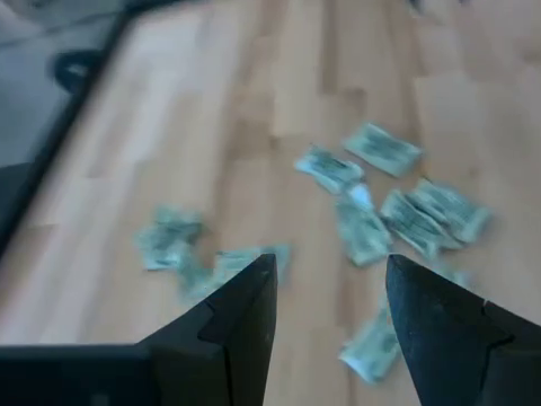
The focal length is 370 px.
### Tell me the distance from the camera to point <222, 107>. I need it in cm. Answer in JSON.
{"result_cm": 39.1}

### Tell me the distance from the camera to point <68, 239>. I need it in cm. Answer in JSON.
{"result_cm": 36.2}

### Tell me the distance from the camera to point <262, 341>. I need it in cm. Answer in JSON.
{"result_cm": 8.3}

### Tell me the distance from the camera to point <80, 325>. I need it in cm. Answer in JSON.
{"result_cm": 30.0}

### Tell me the distance from the camera to point <213, 106>. I need it in cm. Answer in JSON.
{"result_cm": 39.7}

### Tell me the distance from the camera to point <337, 118>. I need it in cm. Answer in JSON.
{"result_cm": 32.2}

### how about point <383, 381>, is it farther than 30cm from the camera
Answer in JSON.
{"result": false}

